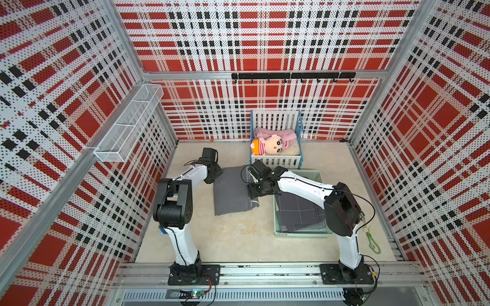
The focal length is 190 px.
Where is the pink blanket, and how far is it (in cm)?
(259, 132), 108.3 cm
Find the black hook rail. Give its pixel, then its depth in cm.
(335, 76), 91.0 cm
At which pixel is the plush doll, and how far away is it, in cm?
(273, 144), 101.3 cm
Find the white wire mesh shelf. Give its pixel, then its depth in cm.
(117, 145), 69.9 cm
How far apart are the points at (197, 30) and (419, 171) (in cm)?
109.0
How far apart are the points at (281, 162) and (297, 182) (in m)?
0.463
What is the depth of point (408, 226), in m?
0.825
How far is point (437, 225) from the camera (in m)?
0.695
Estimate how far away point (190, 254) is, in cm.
63.3
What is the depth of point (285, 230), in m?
0.845
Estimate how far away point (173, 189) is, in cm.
56.6
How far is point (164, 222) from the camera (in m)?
0.523
